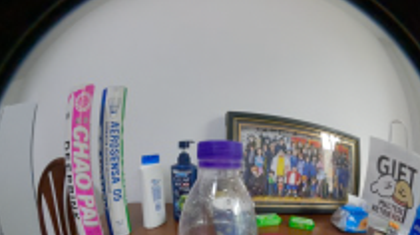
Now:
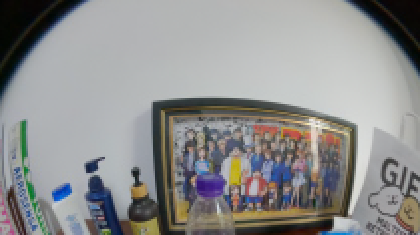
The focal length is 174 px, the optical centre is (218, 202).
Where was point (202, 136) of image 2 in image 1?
[259, 140]
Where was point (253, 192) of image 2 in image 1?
[292, 181]
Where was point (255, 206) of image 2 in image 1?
[293, 192]
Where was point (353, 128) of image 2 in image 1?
[356, 140]
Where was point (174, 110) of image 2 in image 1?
[241, 120]
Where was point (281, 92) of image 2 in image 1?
[307, 115]
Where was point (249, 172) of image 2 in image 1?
[289, 167]
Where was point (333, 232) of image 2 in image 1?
[348, 205]
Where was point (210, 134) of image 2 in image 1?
[264, 139]
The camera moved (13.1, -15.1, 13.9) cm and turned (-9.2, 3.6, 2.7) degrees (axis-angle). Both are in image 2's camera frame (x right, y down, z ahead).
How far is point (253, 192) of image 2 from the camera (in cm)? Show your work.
Same point in image 1: (292, 181)
Lens distortion: too large to triangulate
Estimated depth ≈ 43.5 cm
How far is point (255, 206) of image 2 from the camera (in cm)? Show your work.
Same point in image 1: (293, 192)
Lens distortion: too large to triangulate
Estimated depth ≈ 44.8 cm
